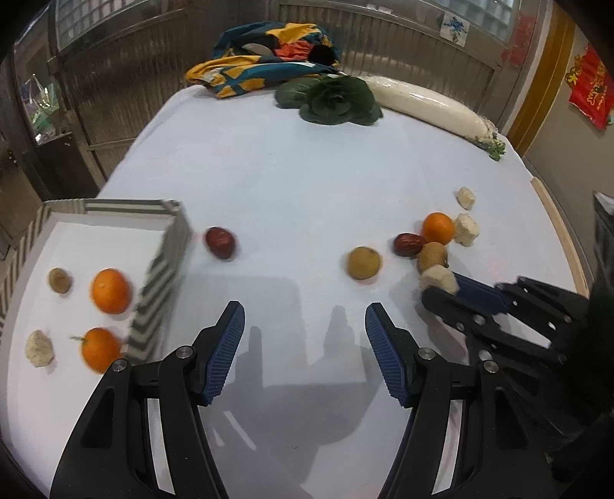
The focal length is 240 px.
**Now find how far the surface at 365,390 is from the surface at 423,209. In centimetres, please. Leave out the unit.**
18.7

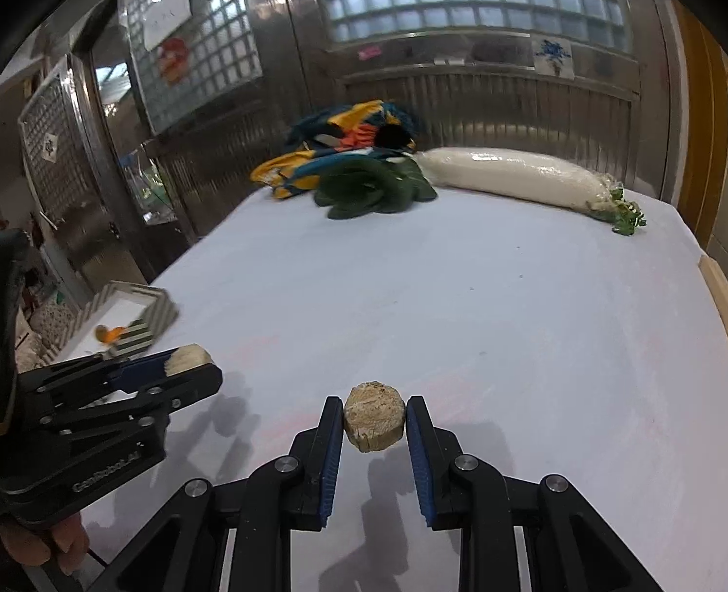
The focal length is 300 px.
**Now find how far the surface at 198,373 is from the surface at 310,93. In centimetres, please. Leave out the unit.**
69.0

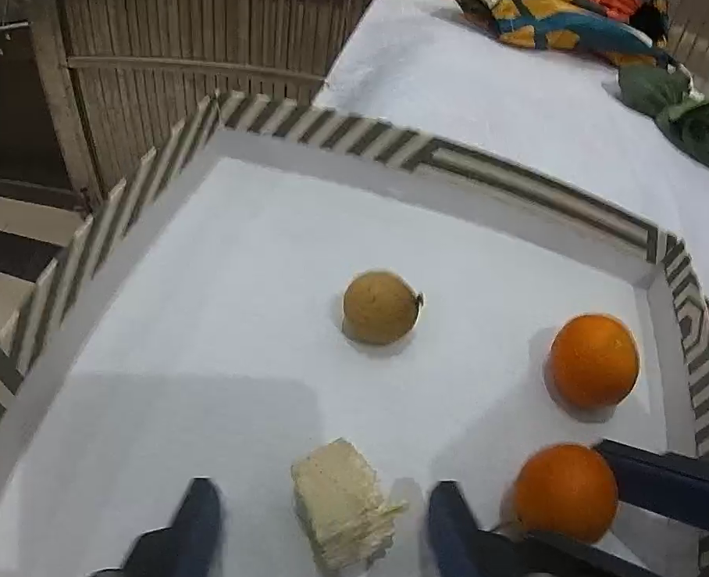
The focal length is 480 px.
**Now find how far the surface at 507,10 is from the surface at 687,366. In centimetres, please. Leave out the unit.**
38.9

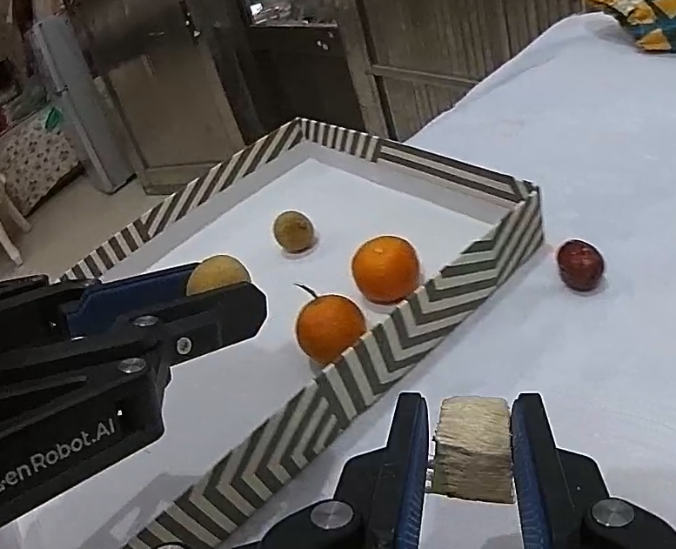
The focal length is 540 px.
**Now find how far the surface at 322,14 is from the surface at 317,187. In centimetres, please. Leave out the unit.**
129.3

